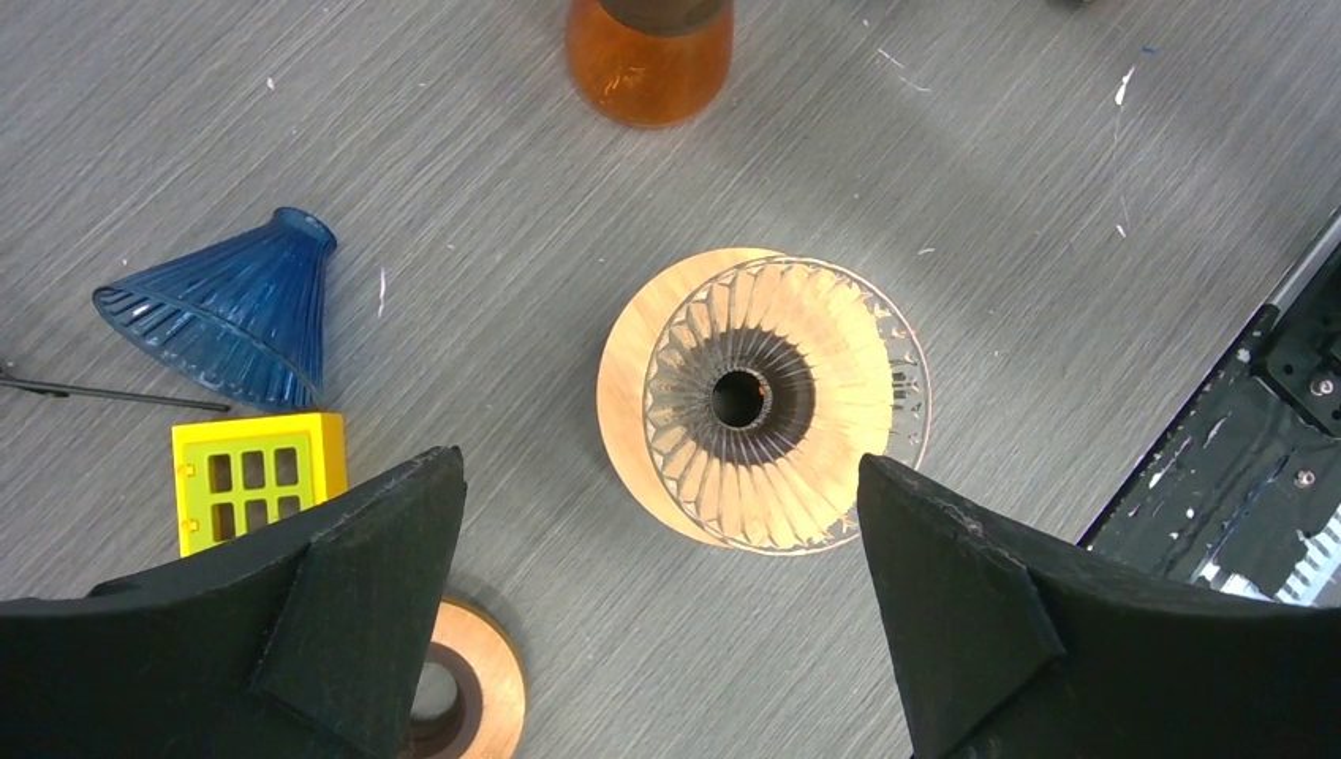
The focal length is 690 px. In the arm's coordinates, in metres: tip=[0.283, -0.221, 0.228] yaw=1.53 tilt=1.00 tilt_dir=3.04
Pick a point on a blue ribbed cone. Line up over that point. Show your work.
Blue ribbed cone: at (215, 312)
Going straight down, the gripper lands at: (632, 466)
Error right in the image ~ -0.162 m
Error up in the image ~ 0.059 m
Image right, in the arm's axes = (cos(yaw), sin(yaw)) = (cos(1.53), sin(1.53)) = (0.041, 0.999)
Image up, in the arm's axes = (-sin(yaw), cos(yaw)) = (-0.999, 0.041)
Move = error right * image right + error up * image up = -0.162 * (0.041, 0.999) + 0.059 * (-0.999, 0.041) = (-0.066, -0.159) m
Goal = tip + move = (0.283, -0.221) + (-0.066, -0.159) = (0.217, -0.380) m
Length of the move = sqrt((-0.066)**2 + (-0.159)**2) = 0.172 m
Lined up before moving (within 0.02 m)? 0.172 >= 0.02, so no
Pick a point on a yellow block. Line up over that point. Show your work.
Yellow block: at (258, 465)
Going straight down, the gripper lands at: (632, 466)
Error right in the image ~ -0.166 m
Error up in the image ~ 0.000 m
Image right, in the arm's axes = (cos(yaw), sin(yaw)) = (cos(1.53), sin(1.53)) = (0.041, 0.999)
Image up, in the arm's axes = (-sin(yaw), cos(yaw)) = (-0.999, 0.041)
Move = error right * image right + error up * image up = -0.166 * (0.041, 0.999) + 0.000 * (-0.999, 0.041) = (-0.007, -0.166) m
Goal = tip + move = (0.283, -0.221) + (-0.007, -0.166) = (0.276, -0.387) m
Length of the move = sqrt((-0.007)**2 + (-0.166)**2) = 0.166 m
Lined up before moving (within 0.02 m)? 0.166 >= 0.02, so no
